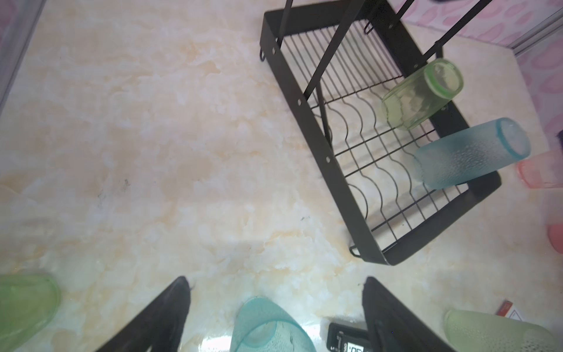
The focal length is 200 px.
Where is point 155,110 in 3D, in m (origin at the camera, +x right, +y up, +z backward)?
(-0.190, 0.097, -0.314)

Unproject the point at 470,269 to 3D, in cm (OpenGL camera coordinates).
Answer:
(35.9, -16.2, -36.0)

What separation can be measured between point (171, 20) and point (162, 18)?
1.5 cm

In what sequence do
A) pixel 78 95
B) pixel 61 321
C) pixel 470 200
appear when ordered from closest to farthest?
1. pixel 61 321
2. pixel 78 95
3. pixel 470 200

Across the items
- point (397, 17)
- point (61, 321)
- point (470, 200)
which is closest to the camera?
point (61, 321)

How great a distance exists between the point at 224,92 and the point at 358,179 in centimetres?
28.1

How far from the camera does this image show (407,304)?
0.32 meters

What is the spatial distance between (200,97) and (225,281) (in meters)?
0.28

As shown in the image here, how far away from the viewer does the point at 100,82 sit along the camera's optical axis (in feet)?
1.01

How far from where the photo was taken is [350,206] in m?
0.28

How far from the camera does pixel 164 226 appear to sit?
27.5 cm

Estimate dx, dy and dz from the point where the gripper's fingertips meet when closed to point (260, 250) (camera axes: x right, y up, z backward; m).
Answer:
(-0.022, -0.054, -0.198)

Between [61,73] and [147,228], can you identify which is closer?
[147,228]

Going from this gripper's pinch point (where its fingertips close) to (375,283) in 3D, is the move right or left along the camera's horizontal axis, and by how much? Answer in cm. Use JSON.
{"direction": "right", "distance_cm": 4.4}

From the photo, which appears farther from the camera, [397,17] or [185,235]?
[397,17]

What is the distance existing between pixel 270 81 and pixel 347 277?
0.35 meters

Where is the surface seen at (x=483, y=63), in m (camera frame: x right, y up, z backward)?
(0.568, 0.285, -0.534)

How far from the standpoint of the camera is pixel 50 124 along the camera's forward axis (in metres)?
0.28

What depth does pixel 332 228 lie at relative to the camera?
0.33 meters

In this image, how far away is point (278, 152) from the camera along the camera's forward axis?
1.115 ft

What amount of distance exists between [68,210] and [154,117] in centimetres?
16.1

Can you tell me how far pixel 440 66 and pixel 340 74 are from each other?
16.1cm

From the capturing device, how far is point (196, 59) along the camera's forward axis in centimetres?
35.3

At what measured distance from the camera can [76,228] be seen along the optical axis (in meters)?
0.25

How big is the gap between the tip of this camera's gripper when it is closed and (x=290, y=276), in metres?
0.22

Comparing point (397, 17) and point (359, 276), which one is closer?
point (359, 276)

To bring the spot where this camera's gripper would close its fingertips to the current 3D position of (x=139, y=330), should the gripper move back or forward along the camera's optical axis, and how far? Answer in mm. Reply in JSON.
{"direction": "back", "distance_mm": 31}
